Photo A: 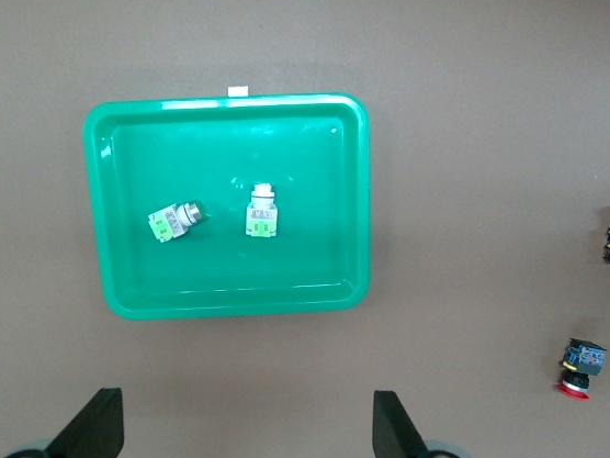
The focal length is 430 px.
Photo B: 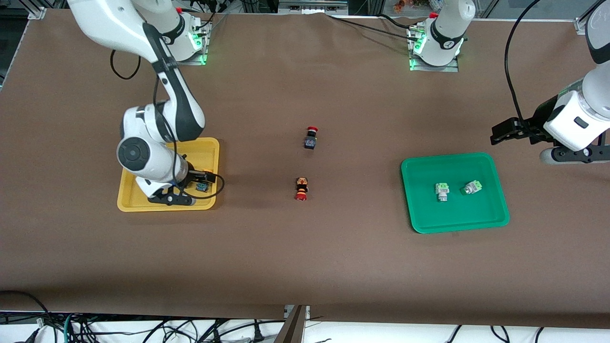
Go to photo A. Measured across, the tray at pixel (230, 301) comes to 33.5 cm.
